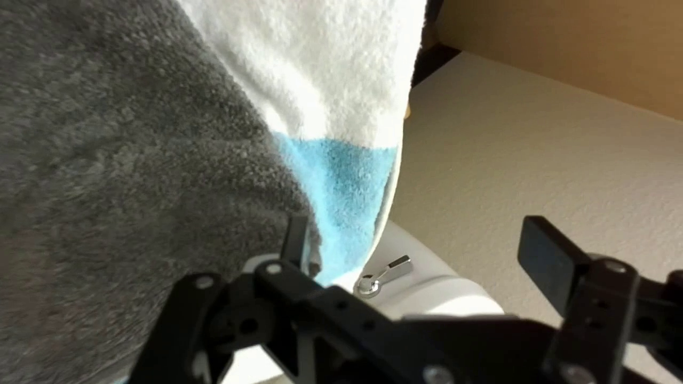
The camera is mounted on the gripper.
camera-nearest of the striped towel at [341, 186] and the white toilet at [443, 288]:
striped towel
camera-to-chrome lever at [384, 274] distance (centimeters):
45.6
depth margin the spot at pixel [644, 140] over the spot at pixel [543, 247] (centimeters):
89.6
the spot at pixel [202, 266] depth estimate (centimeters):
19.9
